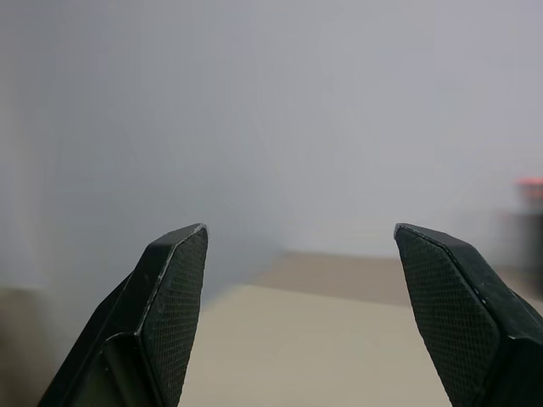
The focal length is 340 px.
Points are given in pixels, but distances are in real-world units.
For the log: distance between the point at (226,123) and the point at (430,267)?
=> around 0.776 m
At what distance from the camera does the point at (186,335) appear?
=> around 0.079 m
What distance separates the point at (266,68) from the camera?
=> around 0.765 m
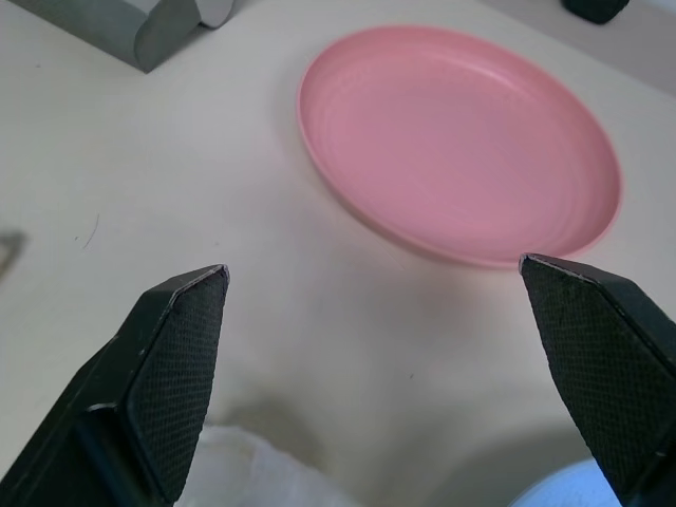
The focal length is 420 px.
For the log: distance between the point at (313,97) and the point at (380,306)?
=> around 0.140 m
At what distance from the camera does the point at (380,306) appear?
=> around 0.201 m
What distance separates the point at (113,212) from the camera?
=> around 0.202 m
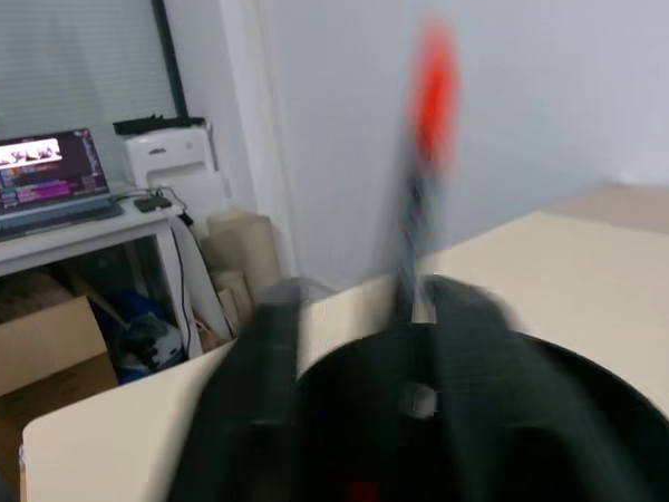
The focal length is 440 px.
For the log: distance between the point at (80,212) and the point at (128,160)?
=> around 0.300 m
At what distance from the camera does the point at (217,167) appear?
=> around 1.495 m
What distance separates the point at (236,3) from the camera?
=> around 1.196 m
